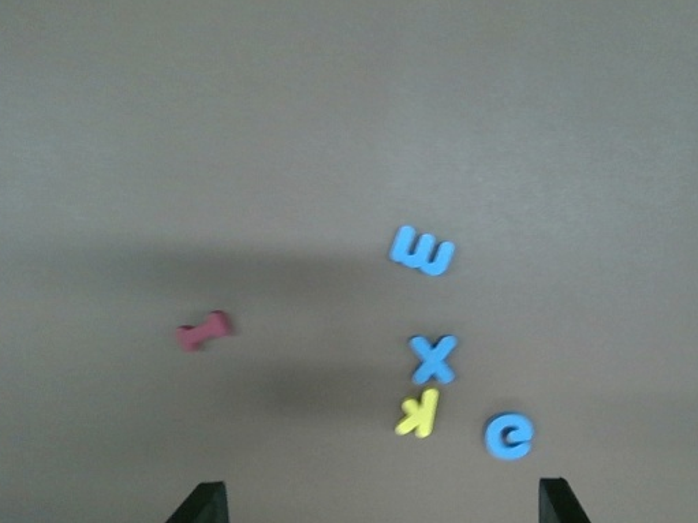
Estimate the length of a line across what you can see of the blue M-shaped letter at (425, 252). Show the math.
Actual size ≈ 3.8 cm
Edges: (393, 240), (449, 262)
Size in pixels = sqrt((449 - 393)^2 + (262 - 240)^2) = 60 px
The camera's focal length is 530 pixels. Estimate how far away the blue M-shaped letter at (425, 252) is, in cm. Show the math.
Depth = focal length * actual size / size in pixels = 530 * 3.8 / 60 = 33.6 cm
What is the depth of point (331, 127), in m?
0.331
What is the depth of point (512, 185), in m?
0.340
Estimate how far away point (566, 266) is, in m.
0.349
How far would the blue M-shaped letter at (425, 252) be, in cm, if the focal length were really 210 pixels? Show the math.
Depth = focal length * actual size / size in pixels = 210 * 3.8 / 60 = 13.3 cm
